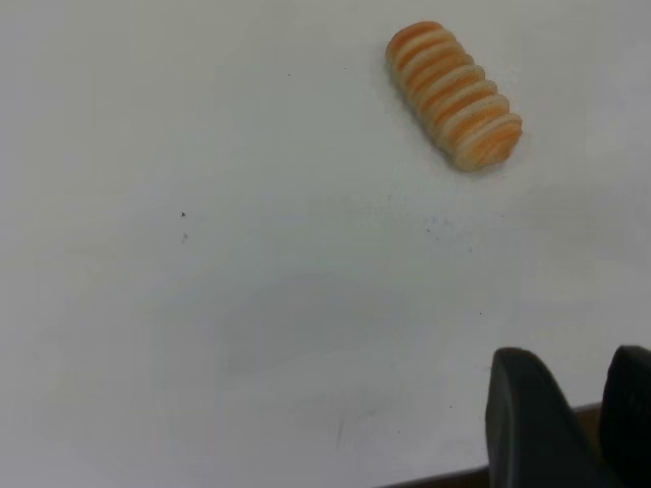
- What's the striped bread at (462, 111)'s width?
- 6 cm
